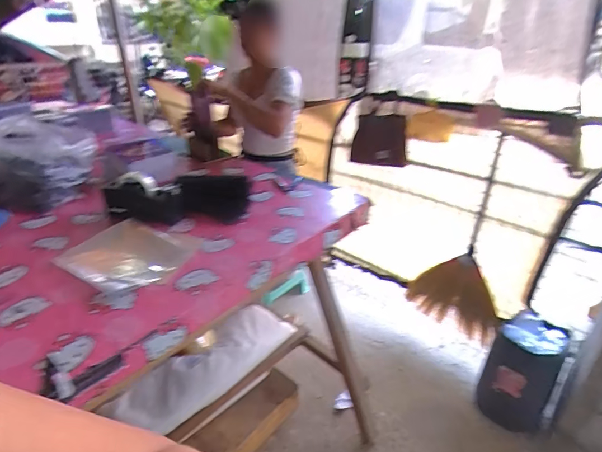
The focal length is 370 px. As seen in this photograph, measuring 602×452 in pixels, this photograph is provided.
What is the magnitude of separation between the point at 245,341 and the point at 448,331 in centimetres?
105.7

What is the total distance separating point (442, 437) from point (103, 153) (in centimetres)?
165.4

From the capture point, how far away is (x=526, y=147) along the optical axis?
4.277ft

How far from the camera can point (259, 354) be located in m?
1.301

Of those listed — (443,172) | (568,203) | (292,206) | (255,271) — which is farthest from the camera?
(443,172)

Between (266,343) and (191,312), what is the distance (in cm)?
68.5

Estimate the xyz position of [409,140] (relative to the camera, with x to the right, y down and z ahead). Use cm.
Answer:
(45.1, -35.5, 153.8)

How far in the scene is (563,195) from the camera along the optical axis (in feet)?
4.293

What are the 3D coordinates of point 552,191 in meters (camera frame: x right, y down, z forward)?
(0.898, -0.123, 1.318)

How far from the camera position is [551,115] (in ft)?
3.976

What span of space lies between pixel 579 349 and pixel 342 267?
1.126 metres

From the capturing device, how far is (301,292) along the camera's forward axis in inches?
82.18

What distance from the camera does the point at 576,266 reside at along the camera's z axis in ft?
4.625

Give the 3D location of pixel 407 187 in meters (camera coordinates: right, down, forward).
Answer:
(0.484, -0.174, 1.677)

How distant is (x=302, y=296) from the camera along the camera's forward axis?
2095 millimetres

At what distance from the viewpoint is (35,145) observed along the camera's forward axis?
1077mm

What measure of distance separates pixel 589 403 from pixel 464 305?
57.5 cm

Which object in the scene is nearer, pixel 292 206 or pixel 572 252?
pixel 292 206

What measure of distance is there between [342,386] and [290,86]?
48.37 inches

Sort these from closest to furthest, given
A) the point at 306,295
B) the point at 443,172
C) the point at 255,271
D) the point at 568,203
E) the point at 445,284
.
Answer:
the point at 255,271
the point at 568,203
the point at 443,172
the point at 445,284
the point at 306,295

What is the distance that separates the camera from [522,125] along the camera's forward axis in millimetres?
1276

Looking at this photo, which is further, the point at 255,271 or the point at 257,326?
the point at 257,326
